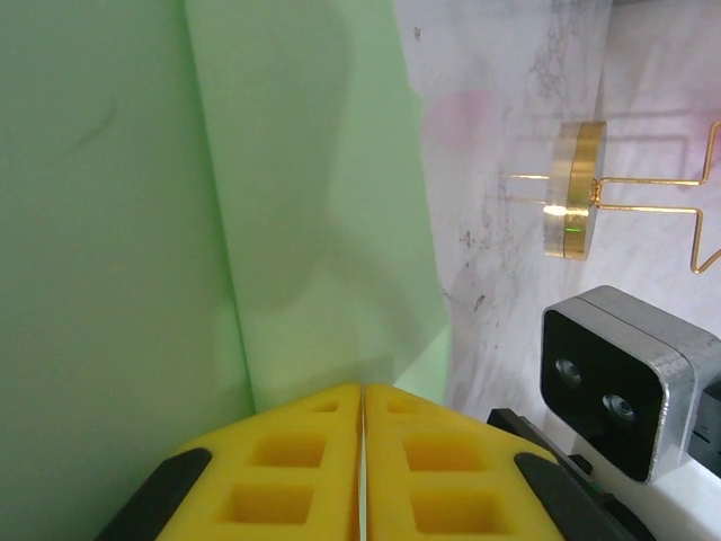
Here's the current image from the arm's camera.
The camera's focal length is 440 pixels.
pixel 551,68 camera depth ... 27.8 cm.
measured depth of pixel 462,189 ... 16.6 cm.
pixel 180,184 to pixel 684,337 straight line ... 12.5 cm.
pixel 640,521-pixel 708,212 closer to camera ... Pixel 640,521.
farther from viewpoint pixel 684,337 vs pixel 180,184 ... Pixel 684,337.
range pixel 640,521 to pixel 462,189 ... 12.6 cm.
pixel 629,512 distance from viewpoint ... 14.3 cm.
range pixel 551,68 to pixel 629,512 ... 25.0 cm.
